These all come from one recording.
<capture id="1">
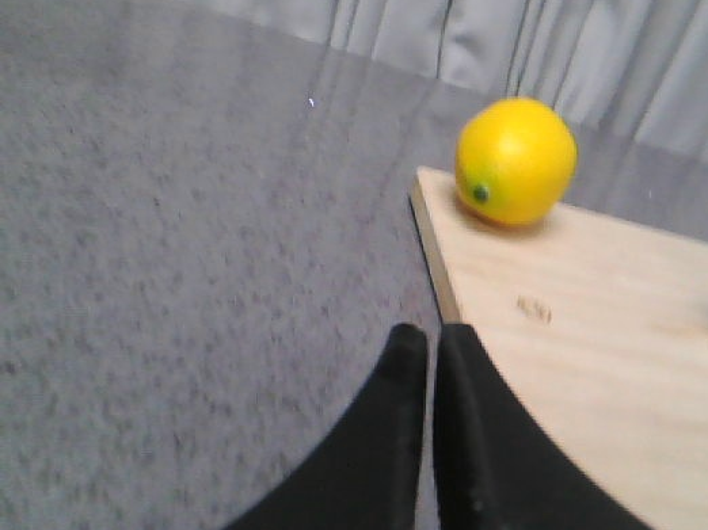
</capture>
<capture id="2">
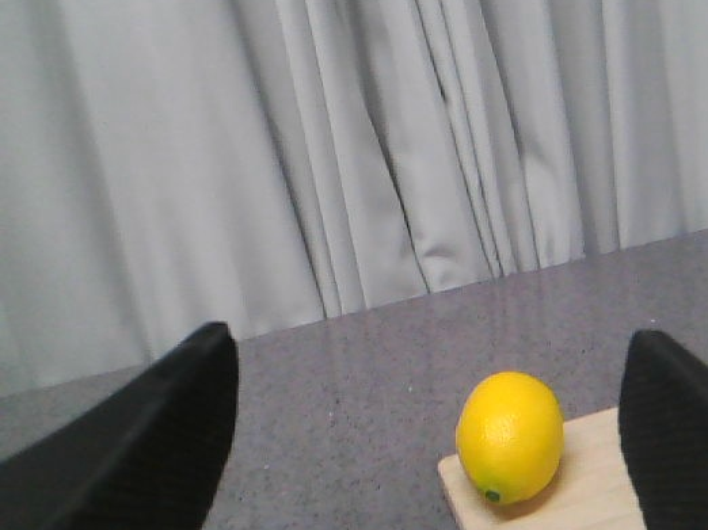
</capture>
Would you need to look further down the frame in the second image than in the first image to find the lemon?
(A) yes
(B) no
(A) yes
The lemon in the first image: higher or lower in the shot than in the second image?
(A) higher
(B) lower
(A) higher
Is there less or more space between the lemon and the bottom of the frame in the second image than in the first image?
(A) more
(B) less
(B) less
